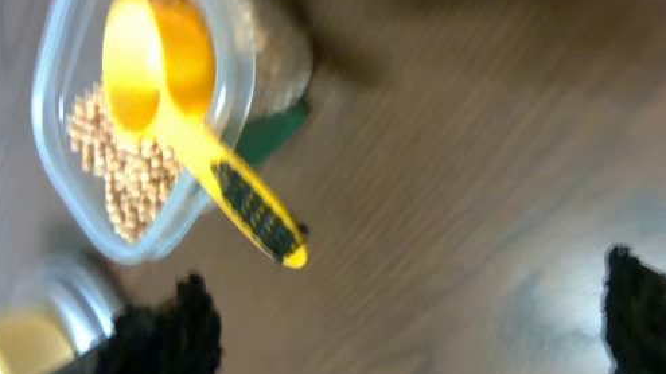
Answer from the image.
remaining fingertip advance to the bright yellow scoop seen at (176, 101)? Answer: 4 in
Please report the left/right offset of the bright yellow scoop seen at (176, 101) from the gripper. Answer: left: 4 in
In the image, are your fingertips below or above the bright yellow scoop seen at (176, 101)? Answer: below
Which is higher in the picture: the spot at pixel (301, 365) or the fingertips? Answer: the fingertips
